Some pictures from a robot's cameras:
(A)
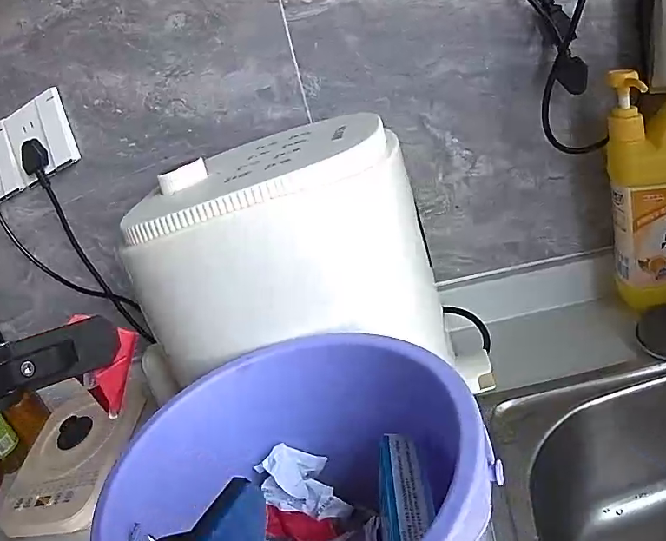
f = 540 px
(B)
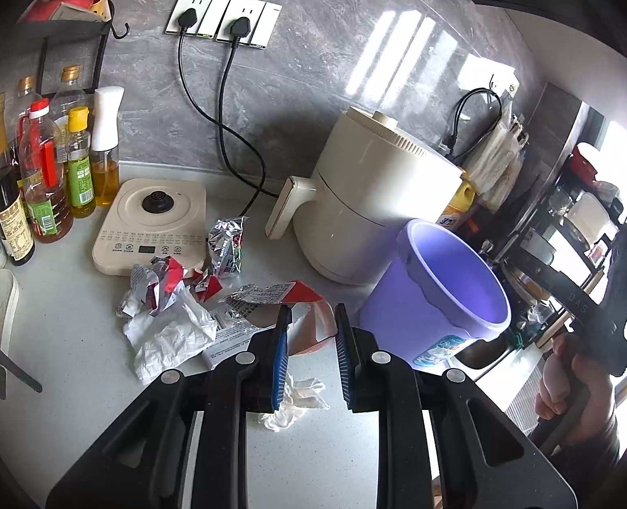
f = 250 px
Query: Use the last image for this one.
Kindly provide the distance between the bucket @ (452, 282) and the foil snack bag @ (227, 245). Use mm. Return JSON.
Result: {"value_mm": 352}
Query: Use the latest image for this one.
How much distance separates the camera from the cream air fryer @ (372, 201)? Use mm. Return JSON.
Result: {"value_mm": 316}
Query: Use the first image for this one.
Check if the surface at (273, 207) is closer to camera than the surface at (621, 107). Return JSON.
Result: {"value": true}
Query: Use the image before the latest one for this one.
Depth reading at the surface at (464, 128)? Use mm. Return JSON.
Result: {"value_mm": 490}
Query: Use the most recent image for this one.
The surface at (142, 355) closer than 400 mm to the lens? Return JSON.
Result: {"value": true}
